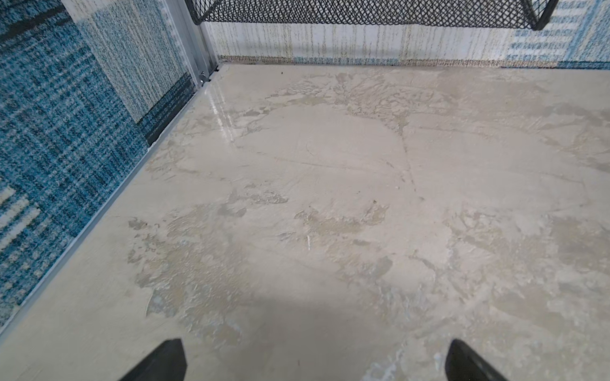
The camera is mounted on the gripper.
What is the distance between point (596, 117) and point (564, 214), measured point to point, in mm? 138 millimetres
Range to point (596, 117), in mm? 261 millimetres
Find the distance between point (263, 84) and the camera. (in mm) 365 millimetres
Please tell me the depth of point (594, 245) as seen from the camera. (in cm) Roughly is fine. 18 centimetres
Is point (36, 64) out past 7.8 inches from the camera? Yep
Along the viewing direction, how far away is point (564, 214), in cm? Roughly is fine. 20 centimetres
